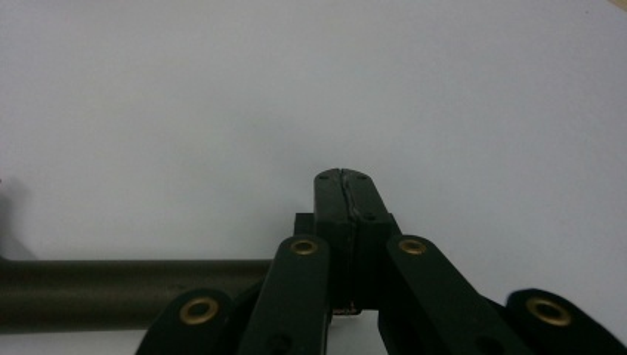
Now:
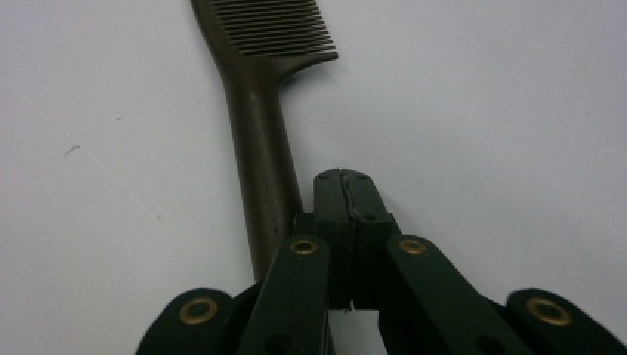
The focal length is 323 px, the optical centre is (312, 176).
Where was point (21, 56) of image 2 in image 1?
out of view
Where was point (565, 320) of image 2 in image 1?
on the gripper
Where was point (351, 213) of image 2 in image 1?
on the gripper
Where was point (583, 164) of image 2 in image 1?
hidden
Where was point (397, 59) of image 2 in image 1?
[232, 200]
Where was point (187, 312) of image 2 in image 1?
on the gripper
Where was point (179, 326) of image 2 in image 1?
on the gripper
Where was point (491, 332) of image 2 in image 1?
on the gripper
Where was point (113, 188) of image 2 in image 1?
out of view
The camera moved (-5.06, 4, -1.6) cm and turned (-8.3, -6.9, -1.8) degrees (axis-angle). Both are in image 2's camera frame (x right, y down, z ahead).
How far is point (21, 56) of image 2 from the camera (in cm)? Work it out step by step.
Match in image 1: out of view, so can't triangulate
Depth ~ 12.4 cm
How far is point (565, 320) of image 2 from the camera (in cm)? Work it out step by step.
Match in image 1: it moves with the camera, so can't triangulate
Depth ~ 5.2 cm
